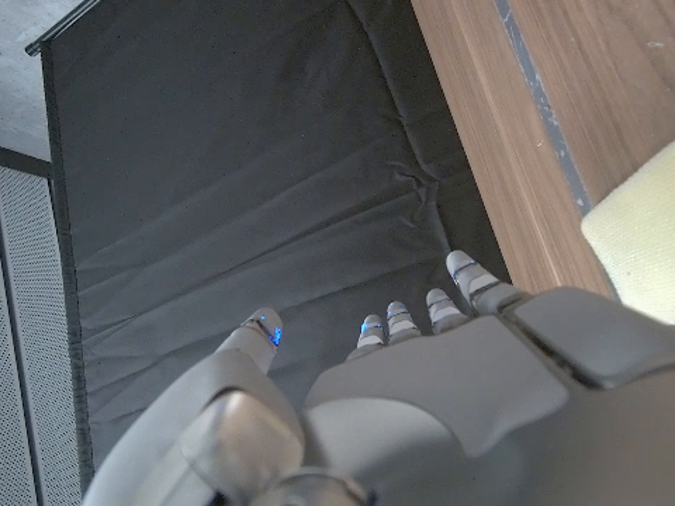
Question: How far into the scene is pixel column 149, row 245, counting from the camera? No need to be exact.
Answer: It's 67cm away.

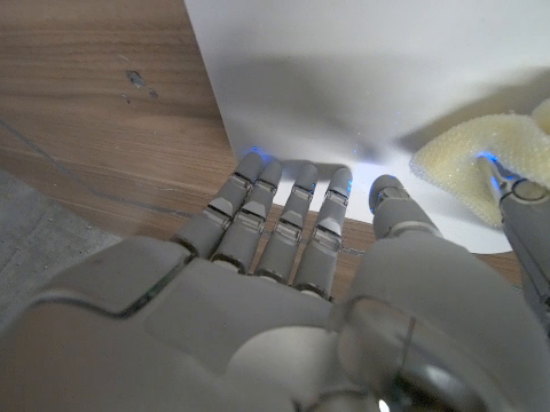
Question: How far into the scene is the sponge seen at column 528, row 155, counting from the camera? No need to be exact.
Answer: It's 10cm away.

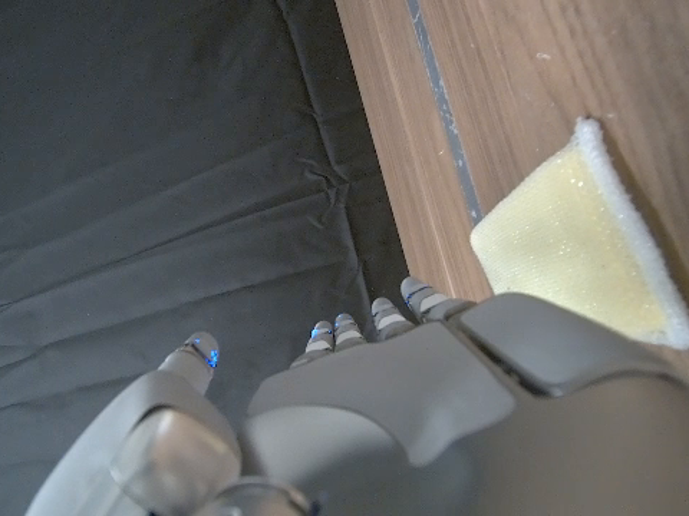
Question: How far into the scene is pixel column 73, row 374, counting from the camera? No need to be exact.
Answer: It's 49cm away.

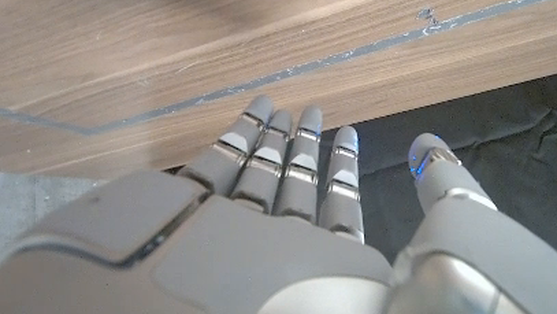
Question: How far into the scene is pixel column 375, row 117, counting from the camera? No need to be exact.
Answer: It's 50cm away.

